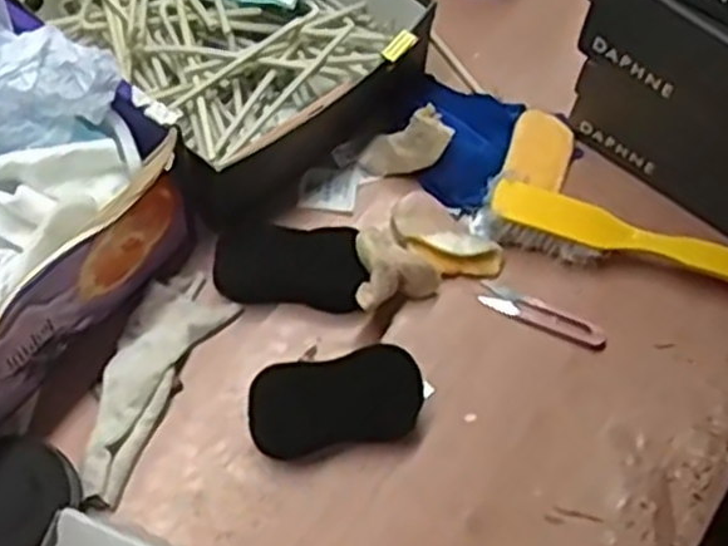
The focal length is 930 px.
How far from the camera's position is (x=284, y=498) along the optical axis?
67.8cm

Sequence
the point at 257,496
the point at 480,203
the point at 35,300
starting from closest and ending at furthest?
the point at 35,300, the point at 257,496, the point at 480,203

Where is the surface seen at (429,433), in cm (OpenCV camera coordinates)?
(4.8, 11.9, 70.3)

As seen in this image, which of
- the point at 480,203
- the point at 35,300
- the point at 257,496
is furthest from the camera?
the point at 480,203

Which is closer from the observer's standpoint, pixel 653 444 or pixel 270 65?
pixel 653 444

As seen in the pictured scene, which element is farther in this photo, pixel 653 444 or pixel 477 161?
pixel 477 161

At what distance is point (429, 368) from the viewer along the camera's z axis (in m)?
0.725

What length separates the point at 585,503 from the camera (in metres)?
0.686

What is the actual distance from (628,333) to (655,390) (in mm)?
49

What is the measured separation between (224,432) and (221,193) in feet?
0.591

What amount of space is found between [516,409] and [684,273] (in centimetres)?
18.6

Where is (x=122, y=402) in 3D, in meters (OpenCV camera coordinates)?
(-0.177, 0.095, 0.677)

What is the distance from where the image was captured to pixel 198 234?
2.537ft

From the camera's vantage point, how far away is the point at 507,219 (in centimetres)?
76.0

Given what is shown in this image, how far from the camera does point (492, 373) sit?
0.730 meters

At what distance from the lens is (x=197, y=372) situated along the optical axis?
71.1 cm

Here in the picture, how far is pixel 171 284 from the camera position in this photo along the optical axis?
0.736 metres

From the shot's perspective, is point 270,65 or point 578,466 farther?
point 270,65

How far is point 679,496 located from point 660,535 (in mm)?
32

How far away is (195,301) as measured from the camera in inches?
29.17

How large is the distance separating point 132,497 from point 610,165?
0.483 metres

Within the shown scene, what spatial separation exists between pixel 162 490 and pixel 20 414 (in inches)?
4.82

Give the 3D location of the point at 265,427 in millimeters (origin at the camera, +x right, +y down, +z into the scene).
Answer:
(-73, 114, 690)
